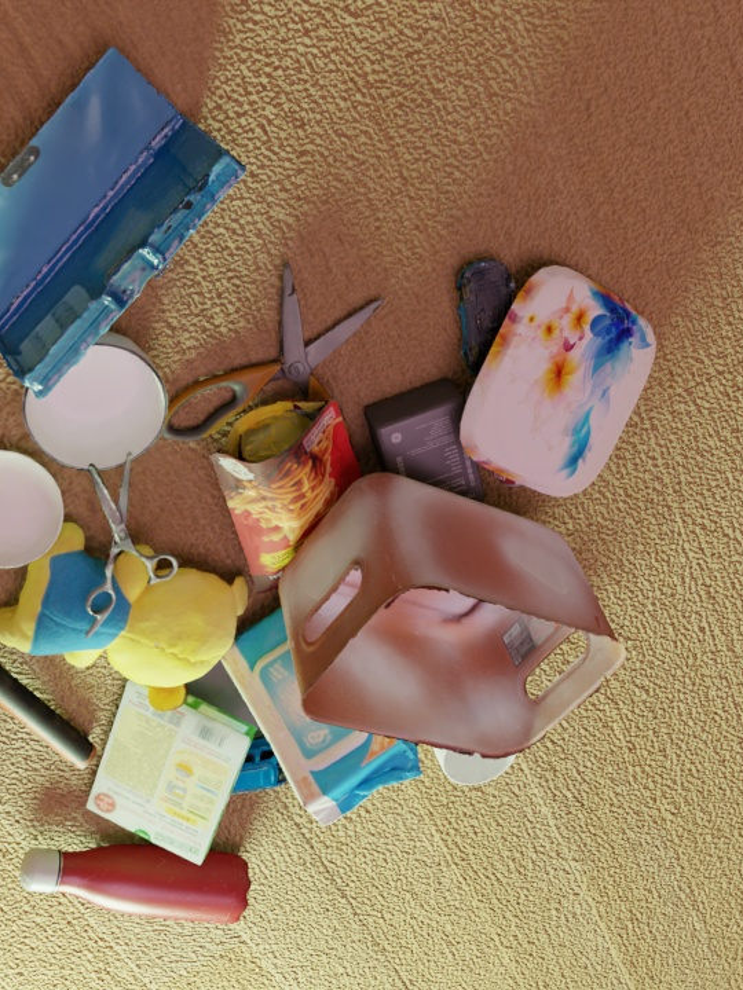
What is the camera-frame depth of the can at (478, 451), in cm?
114.9
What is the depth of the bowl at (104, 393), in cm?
102.7
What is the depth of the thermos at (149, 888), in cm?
131.5
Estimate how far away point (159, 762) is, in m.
1.22
